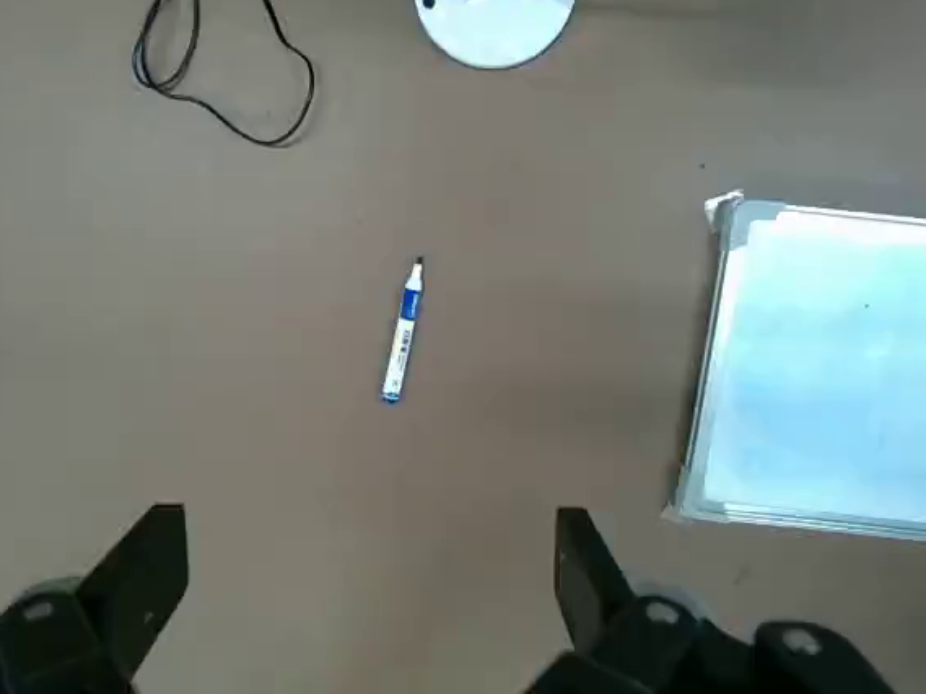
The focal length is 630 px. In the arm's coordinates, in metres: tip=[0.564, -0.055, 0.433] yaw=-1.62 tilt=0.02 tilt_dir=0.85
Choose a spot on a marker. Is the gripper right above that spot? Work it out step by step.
Marker: pixel (414, 285)
Going straight down, the gripper lands at: (414, 315)
Offset right in the image ≈ 0.000 m
Offset up in the image ≈ 0.026 m
Image right, in the arm's axes = (cos(yaw), sin(yaw)) = (cos(-1.62), sin(-1.62)) = (-0.049, -0.999)
Image up, in the arm's axes = (-sin(yaw), cos(yaw)) = (0.999, -0.049)
Move = offset right × image right + offset up × image up = 0.000 × (-0.049, -0.999) + 0.026 × (0.999, -0.049) = (0.026, -0.001) m
Goal = tip + move = (0.564, -0.055) + (0.026, -0.001) = (0.590, -0.056) m
Distance to move = √(0.026² + (-0.001)²) = 0.026 m
Lined up (within 0.02 m)? 0.026 ≥ 0.02, so no
